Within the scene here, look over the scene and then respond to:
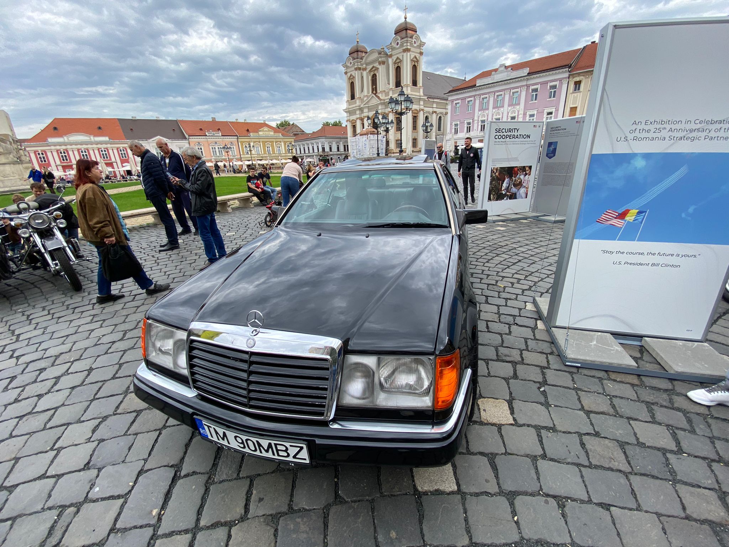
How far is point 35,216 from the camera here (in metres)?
5.03

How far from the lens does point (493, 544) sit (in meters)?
1.56

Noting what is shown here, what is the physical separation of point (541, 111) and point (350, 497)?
196 feet

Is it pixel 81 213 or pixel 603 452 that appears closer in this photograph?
pixel 603 452

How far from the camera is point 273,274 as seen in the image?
209cm

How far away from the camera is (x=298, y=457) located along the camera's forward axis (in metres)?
1.54

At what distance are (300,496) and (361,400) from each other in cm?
82

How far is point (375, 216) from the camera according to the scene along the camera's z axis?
296 centimetres

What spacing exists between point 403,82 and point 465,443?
7819 cm

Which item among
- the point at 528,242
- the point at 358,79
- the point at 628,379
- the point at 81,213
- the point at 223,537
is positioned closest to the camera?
the point at 223,537

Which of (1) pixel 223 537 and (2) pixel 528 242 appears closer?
(1) pixel 223 537

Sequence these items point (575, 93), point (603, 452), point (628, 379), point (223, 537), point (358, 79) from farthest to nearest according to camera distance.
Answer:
point (358, 79)
point (575, 93)
point (628, 379)
point (603, 452)
point (223, 537)

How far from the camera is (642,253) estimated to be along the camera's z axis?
2.85m

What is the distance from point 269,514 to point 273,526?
74 mm

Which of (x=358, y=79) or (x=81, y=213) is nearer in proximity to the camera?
(x=81, y=213)

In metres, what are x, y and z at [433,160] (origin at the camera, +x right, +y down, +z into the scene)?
(0.79, -1.29, 3.69)

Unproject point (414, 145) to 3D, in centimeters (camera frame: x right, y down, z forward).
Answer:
(1122, -2858, 7162)

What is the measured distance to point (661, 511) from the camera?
1.68 meters

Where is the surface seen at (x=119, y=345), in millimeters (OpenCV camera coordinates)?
(-2600, 769, 3412)

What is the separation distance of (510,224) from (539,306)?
17.2 feet

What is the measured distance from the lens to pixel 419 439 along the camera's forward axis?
1.44 m

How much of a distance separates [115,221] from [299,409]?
4.09 m

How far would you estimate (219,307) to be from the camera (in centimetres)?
176
